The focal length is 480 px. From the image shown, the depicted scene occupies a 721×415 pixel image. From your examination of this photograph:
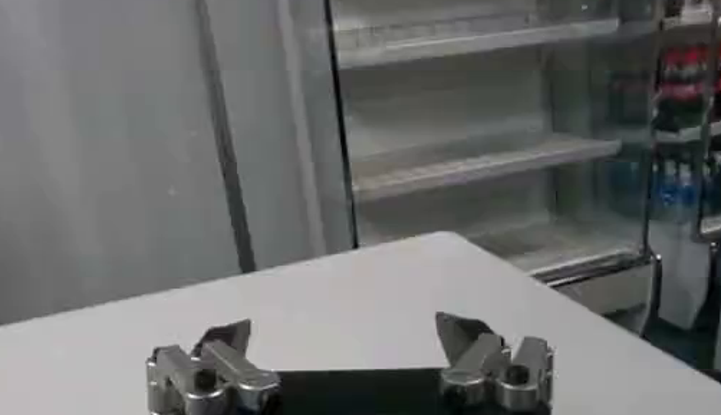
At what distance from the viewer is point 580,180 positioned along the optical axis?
1.799 metres

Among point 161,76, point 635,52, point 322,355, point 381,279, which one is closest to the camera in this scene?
point 322,355

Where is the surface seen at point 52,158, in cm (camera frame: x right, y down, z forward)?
(-111.4, -17.7, 165.7)

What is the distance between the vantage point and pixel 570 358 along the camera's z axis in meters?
0.420

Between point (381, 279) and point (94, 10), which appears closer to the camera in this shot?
point (381, 279)

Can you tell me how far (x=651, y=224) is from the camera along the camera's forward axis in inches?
66.36

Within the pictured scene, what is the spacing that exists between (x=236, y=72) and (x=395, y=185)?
839mm

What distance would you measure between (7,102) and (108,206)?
47.5cm

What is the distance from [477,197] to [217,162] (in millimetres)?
1011

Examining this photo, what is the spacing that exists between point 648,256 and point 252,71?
1.503 meters

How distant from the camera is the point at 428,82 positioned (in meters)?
1.757

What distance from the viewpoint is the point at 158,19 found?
1688 mm

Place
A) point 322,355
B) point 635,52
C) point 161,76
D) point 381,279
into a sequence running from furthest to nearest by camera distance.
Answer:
point 161,76 > point 635,52 > point 381,279 > point 322,355

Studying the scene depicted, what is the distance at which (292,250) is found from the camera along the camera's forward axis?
198.8 cm

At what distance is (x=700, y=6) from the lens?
1567 mm

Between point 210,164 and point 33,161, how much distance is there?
0.617m

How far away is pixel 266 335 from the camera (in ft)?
1.660

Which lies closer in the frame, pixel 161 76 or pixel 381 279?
pixel 381 279

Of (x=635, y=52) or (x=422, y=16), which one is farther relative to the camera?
(x=422, y=16)

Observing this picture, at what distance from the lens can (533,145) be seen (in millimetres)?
1645

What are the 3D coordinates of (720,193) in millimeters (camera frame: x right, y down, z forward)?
(1213, -47, 1663)

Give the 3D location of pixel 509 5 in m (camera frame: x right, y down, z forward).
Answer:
(0.549, -0.749, 1.825)

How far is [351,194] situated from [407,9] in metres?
0.847
